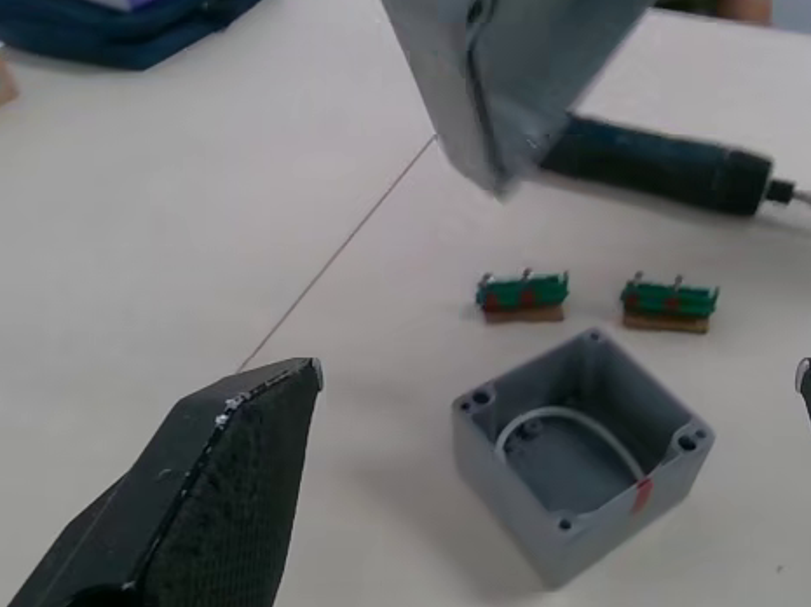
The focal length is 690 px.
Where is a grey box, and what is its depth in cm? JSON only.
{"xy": [560, 491], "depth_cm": 28.8}
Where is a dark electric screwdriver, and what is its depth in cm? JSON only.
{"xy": [712, 177], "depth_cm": 41.7}
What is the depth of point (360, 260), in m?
0.395
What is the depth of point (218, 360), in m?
0.340
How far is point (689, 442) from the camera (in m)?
0.261
